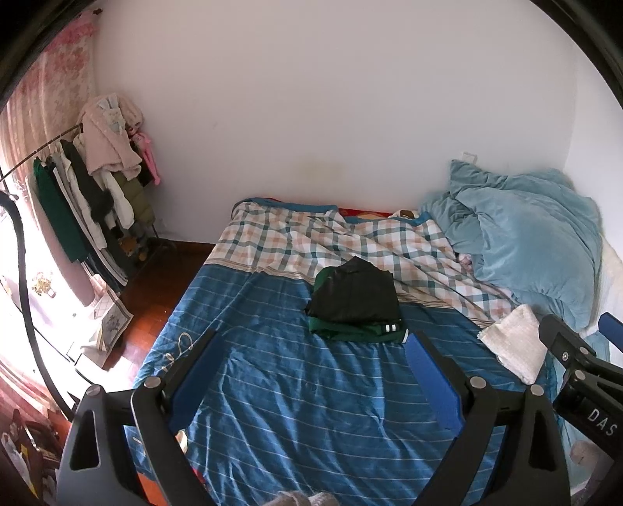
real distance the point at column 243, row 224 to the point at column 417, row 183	0.93 metres
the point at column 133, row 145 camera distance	1.14 metres
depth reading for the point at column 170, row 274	1.59 metres
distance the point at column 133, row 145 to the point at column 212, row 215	0.81 metres
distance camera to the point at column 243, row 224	1.18 metres
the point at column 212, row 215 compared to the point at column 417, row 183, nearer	The point at column 417, row 183
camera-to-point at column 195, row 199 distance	1.48 metres
